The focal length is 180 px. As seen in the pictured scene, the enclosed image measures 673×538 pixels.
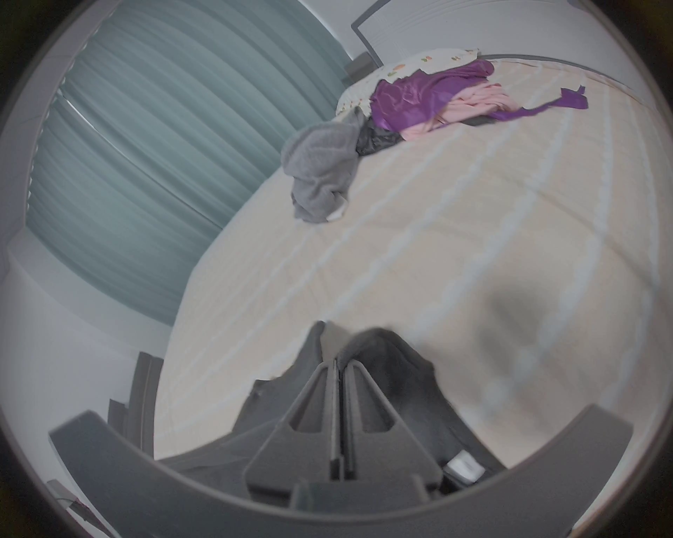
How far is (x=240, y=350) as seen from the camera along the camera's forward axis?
0.267 m

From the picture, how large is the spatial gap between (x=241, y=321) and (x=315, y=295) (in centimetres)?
18.5

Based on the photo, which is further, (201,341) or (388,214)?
(201,341)

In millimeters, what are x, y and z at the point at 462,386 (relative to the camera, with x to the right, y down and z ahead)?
(86, 79, 94)

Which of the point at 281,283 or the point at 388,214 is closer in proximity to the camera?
the point at 388,214

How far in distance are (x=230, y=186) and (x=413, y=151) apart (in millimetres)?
1363

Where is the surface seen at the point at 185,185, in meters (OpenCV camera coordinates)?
(-1.126, -0.626, 1.044)

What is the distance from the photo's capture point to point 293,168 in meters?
0.297

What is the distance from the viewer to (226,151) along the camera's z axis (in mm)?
1028

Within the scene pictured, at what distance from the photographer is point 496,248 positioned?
4.76 inches

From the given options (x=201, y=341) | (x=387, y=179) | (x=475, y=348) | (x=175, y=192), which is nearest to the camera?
(x=475, y=348)

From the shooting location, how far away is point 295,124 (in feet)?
3.514

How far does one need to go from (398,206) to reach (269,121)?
134.4cm

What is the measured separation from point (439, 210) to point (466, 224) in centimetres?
3.6

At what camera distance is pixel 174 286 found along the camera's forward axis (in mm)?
1483

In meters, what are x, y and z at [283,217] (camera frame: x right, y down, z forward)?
(-0.130, -0.130, 0.437)

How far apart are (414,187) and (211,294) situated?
0.632 m

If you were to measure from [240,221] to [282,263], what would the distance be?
26.84 inches

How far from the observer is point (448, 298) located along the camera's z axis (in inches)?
5.15

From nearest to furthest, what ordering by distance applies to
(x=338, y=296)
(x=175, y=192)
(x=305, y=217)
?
(x=338, y=296)
(x=305, y=217)
(x=175, y=192)

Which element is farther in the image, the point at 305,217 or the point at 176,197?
the point at 176,197

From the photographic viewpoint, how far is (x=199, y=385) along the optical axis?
1.001 feet

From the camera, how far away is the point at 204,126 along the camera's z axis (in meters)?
0.868
